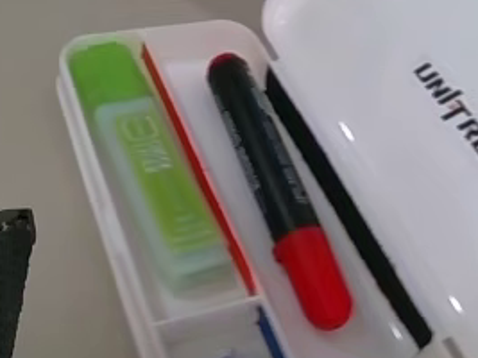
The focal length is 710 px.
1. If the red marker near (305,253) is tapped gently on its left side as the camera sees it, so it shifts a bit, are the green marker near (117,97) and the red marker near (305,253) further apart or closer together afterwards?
further apart
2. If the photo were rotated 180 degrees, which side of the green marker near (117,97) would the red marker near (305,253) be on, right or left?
left
